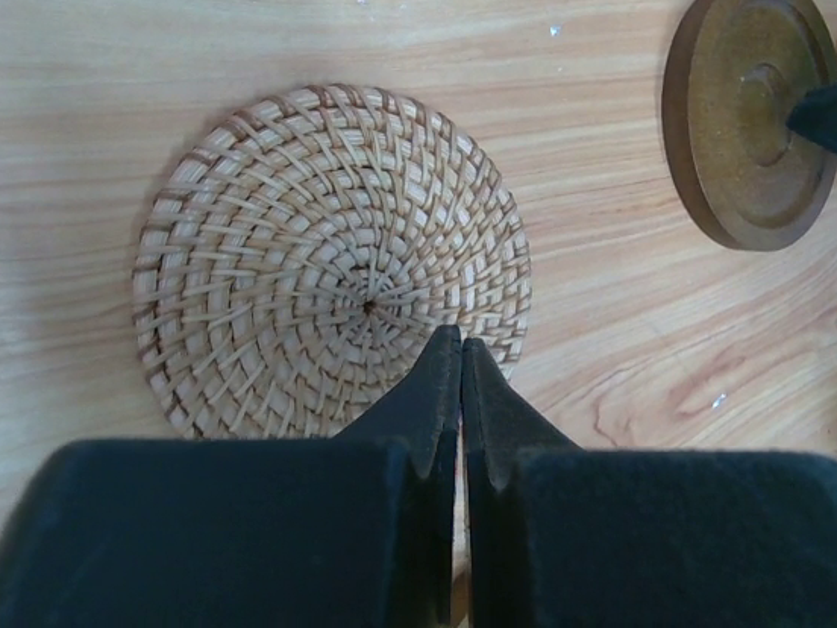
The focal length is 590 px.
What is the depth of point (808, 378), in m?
0.285
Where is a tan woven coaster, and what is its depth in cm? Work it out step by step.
Position in the image: (337, 225)
Endpoints: (136, 322), (509, 195)
Size in the image = sqrt((509 - 136)^2 + (322 - 195)^2) = 394 px
Real size: about 10.2 cm
Distance = focal length * real size / size in the image = 590 * 10.2 / 394 = 15.3 cm
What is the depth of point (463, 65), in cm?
16.9
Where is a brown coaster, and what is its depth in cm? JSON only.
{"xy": [751, 44], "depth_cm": 22.7}
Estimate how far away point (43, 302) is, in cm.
12.0
